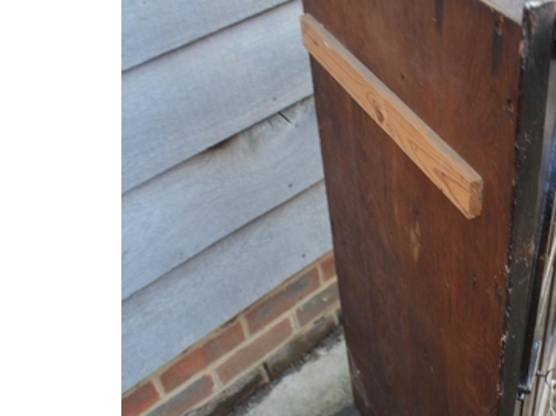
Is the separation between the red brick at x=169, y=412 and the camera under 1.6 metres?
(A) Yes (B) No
B
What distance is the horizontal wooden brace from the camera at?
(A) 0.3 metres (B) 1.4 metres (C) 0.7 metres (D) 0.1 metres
B
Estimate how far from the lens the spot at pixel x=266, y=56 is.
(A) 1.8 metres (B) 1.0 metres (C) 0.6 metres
A
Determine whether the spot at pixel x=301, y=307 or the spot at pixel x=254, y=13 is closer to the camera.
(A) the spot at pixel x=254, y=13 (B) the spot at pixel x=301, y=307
A
